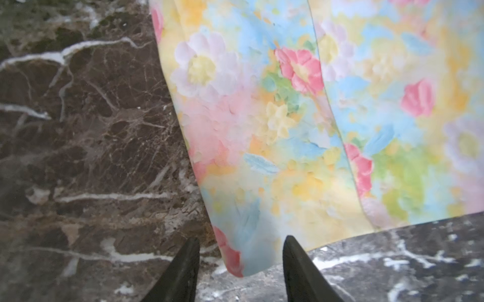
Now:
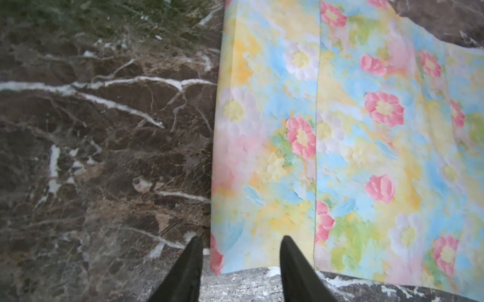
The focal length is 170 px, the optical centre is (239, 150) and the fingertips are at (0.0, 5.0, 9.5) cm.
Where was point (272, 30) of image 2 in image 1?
out of view
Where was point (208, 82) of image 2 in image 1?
[97, 42]
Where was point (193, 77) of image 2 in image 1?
[76, 41]
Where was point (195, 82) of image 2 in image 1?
[81, 47]
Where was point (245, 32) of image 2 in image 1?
out of view
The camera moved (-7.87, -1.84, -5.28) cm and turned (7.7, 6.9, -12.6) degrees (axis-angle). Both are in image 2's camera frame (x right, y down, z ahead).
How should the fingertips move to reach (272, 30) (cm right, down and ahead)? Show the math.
Same point in image 1: out of view, so can't triangulate
Depth ≈ 19.8 cm
Right of the camera ≈ 3.8 cm
Down from the camera ≈ -13.2 cm
From the fingertips = (right, down, depth) − fingertips = (3.8, -13.2, 19.8) − (0.0, 5.0, 9.5) = (3.8, -18.2, 10.3) cm
Is that point where the fingertips would close? no
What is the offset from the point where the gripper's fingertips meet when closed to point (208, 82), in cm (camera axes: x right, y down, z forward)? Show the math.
Same point in image 1: (97, 42)
Lens distortion: small
With the camera's turn undone = (97, 42) rotated by (-7.7, -6.9, 12.6) degrees = (100, 33)
Disparity in x = 100 − 208 = -108 px
Pixels from centre = 100 − 239 = -139 px
Depth = (focal length × move right − pixels from centre × move ahead) / disparity = (170 × (-7.87) − (-139) × (-5.28)) / (-108) = (-1337.9 − 733.92) / (-108) = -2071.82 / (-108) = 19.2 cm
Right of the camera ≈ -3.6 cm
Down from the camera ≈ -7.3 cm
From the fingertips = (right, down, depth) − fingertips = (-3.6, -7.3, 19.2) − (0.0, 5.0, 9.5) = (-3.6, -12.3, 9.7) cm
Is that point where the fingertips would close? no
